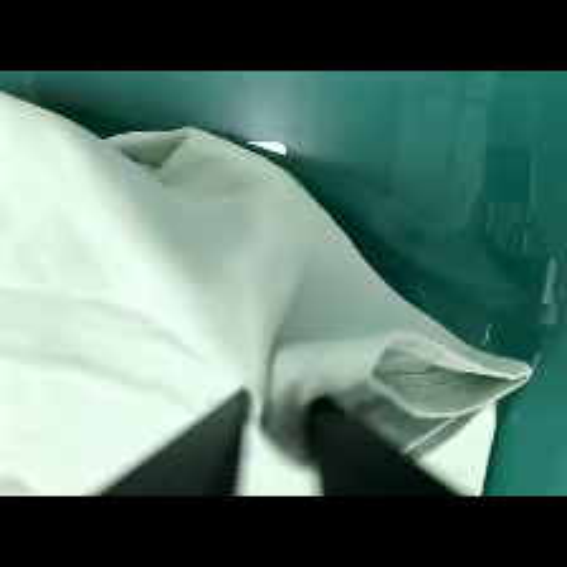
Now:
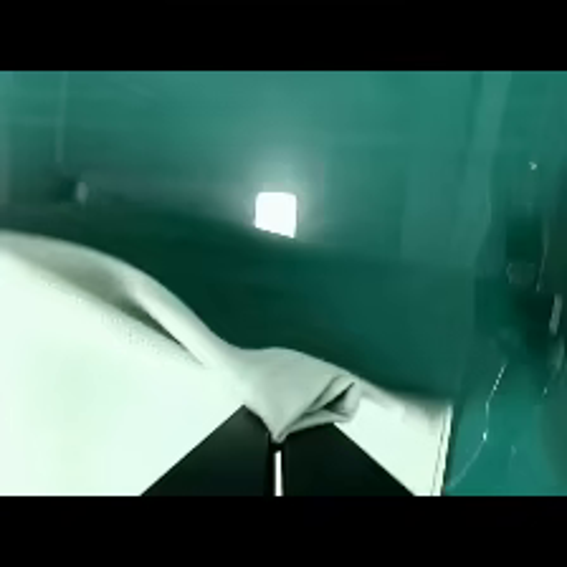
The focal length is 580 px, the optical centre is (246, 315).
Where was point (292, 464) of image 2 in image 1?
on the gripper
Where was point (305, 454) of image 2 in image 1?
on the gripper
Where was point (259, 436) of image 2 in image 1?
on the gripper
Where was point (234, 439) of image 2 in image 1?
on the gripper
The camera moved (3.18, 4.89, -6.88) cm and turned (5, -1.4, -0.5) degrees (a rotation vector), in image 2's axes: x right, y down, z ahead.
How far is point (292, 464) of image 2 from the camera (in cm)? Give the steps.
Match in image 1: it moves with the camera, so can't triangulate
Depth by eye ≈ 13.3 cm
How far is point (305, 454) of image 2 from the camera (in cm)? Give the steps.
Match in image 1: it moves with the camera, so can't triangulate
Depth by eye ≈ 12.9 cm
